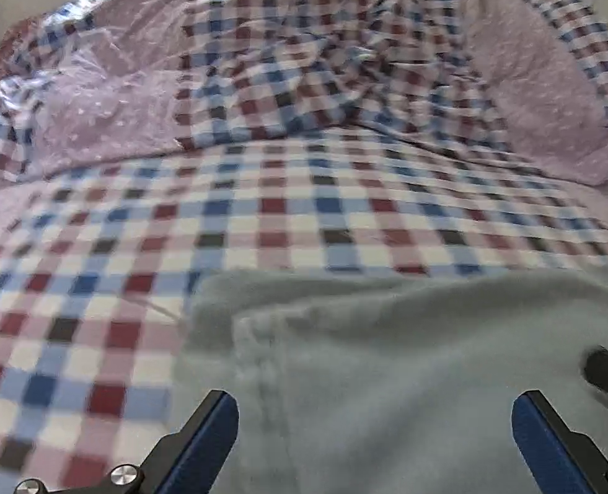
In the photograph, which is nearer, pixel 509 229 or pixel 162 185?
pixel 509 229

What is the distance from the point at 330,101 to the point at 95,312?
434 mm

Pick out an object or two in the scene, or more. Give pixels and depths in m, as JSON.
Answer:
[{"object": "checked bed cover", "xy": [268, 216], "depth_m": 0.327}]

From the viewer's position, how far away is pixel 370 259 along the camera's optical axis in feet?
0.92

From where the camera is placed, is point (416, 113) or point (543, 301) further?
point (416, 113)

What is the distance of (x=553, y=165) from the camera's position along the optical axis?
1.702ft

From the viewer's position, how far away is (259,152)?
1.478 feet

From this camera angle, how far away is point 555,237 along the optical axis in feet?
1.13

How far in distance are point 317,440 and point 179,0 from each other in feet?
2.42

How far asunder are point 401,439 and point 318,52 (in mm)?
583

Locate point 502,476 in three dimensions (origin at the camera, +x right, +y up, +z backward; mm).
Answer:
(70, -84, -108)

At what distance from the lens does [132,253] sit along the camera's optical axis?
0.938 ft

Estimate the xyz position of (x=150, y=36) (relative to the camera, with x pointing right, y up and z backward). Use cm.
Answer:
(-27.9, 36.8, -55.7)

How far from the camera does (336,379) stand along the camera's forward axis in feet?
0.50

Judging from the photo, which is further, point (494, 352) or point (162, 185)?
point (162, 185)

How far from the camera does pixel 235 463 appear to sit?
12.4 centimetres

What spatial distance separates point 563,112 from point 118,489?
0.75m

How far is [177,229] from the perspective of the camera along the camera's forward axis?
0.31 metres
